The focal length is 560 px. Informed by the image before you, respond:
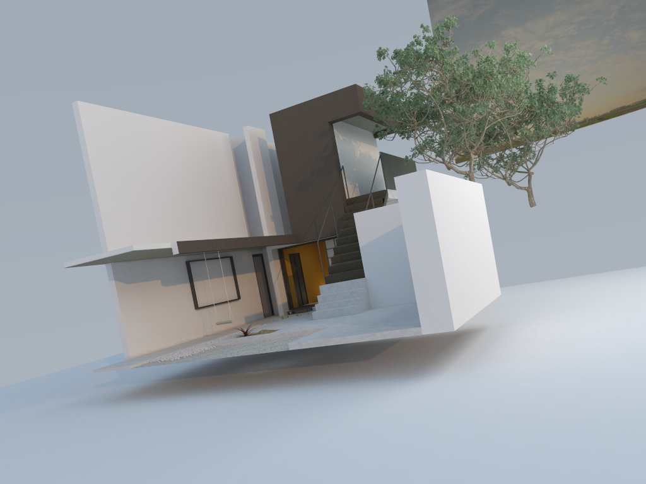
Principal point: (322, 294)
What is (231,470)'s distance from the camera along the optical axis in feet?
18.9

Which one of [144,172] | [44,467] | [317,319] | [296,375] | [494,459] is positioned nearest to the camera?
[494,459]

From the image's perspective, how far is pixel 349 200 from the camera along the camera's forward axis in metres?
15.4

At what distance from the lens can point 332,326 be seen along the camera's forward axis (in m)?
10.7

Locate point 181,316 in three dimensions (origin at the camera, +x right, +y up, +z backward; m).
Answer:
(-3.59, -0.54, -14.11)

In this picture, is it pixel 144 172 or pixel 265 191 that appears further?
pixel 265 191

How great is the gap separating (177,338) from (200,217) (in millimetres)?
3584

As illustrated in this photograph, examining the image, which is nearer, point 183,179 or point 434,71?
point 434,71

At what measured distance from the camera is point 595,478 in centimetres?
407

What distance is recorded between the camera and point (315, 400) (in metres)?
8.17

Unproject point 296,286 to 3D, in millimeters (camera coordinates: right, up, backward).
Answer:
(-859, 262, -17852)

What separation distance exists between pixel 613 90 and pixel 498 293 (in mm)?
14538

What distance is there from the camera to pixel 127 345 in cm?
1245

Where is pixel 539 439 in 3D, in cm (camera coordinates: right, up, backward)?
(196, -131, -503)

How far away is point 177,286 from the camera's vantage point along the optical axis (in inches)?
557

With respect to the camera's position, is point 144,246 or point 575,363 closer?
point 575,363

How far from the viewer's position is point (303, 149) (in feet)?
51.1

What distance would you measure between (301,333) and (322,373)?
119 cm

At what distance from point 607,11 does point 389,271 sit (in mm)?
16043

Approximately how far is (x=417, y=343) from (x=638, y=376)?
5.35 m

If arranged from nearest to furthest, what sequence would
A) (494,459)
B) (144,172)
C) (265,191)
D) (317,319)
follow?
(494,459) < (317,319) < (144,172) < (265,191)

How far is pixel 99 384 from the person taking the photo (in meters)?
14.4

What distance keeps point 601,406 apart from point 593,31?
20873 mm
